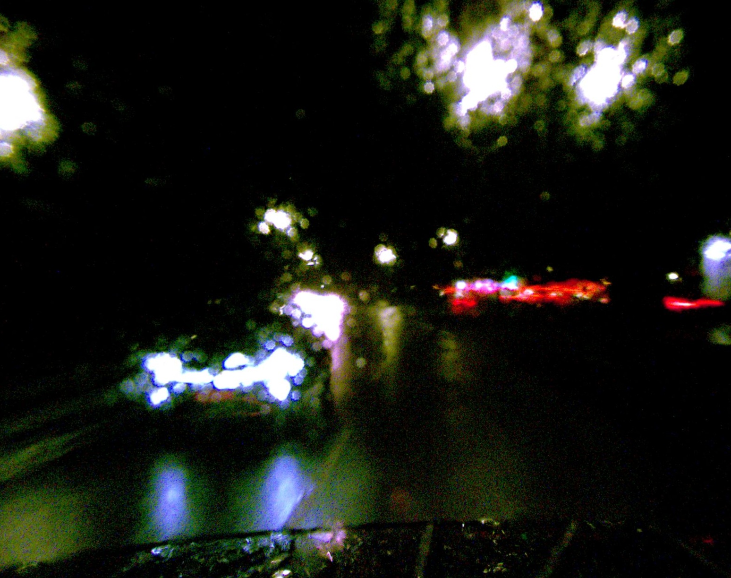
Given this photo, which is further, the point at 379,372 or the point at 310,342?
the point at 379,372

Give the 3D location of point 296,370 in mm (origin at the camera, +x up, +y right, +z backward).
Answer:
(-1136, -928, -6171)

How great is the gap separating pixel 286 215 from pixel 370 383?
26167 mm

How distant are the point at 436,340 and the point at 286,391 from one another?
38.7 feet

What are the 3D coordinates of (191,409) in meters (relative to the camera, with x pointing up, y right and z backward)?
(-1.46, -2.06, -5.50)

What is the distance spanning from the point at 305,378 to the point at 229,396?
117 centimetres

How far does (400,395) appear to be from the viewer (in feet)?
25.1

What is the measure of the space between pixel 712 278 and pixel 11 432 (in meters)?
43.0

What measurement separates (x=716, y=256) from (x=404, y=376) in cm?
3732

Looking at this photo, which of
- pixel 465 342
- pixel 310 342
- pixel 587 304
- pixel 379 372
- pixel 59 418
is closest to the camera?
pixel 310 342

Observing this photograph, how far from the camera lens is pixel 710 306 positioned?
14.9 m

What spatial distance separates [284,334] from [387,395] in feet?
6.85

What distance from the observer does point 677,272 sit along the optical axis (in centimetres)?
2037

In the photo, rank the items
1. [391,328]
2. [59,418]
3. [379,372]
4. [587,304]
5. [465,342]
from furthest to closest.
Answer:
[587,304]
[391,328]
[465,342]
[379,372]
[59,418]

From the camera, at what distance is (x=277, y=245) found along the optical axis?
109 ft

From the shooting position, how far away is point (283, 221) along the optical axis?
130ft

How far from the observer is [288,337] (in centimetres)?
759

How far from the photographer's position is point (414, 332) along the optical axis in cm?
2169

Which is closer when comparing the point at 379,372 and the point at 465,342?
the point at 379,372

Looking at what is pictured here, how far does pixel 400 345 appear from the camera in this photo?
15898 millimetres

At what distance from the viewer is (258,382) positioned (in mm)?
5756

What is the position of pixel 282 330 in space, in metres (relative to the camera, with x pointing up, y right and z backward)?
(-0.72, -1.37, -7.61)

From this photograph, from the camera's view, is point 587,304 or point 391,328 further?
point 587,304
